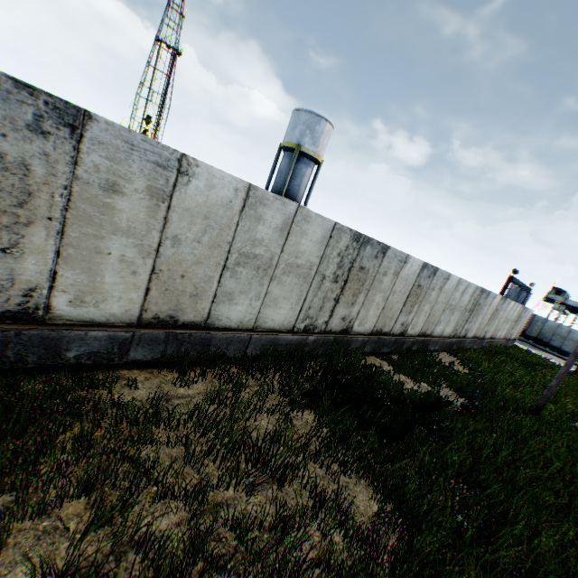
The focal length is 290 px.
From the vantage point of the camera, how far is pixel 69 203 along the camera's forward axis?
148 inches

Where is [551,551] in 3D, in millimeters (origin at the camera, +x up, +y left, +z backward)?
(-3798, -3798, -4184)

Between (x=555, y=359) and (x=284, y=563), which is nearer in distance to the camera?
(x=284, y=563)

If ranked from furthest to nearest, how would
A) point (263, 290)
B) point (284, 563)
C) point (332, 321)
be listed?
1. point (332, 321)
2. point (263, 290)
3. point (284, 563)

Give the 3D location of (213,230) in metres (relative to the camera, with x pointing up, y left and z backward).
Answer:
(1.02, 1.32, -5.07)

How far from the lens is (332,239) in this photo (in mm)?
6914

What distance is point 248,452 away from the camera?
14.5ft

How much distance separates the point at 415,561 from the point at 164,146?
616cm

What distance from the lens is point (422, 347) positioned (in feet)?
42.7

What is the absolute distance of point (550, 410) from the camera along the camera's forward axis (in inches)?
434

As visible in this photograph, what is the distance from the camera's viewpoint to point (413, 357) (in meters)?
11.1

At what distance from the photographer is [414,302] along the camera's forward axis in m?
10.9

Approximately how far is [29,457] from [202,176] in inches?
162

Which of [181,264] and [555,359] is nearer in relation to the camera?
[181,264]

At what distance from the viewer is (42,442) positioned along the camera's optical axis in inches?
126

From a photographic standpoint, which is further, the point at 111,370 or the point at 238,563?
the point at 111,370

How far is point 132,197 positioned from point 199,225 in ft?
3.48

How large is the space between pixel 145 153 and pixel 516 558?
23.6 ft

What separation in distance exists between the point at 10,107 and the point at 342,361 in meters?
8.14

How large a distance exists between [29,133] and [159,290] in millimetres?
2542

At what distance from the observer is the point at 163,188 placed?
4.34 m

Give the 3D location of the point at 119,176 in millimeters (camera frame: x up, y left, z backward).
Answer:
(1543, 2323, -3965)

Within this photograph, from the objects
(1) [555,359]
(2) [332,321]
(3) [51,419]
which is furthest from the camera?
(1) [555,359]
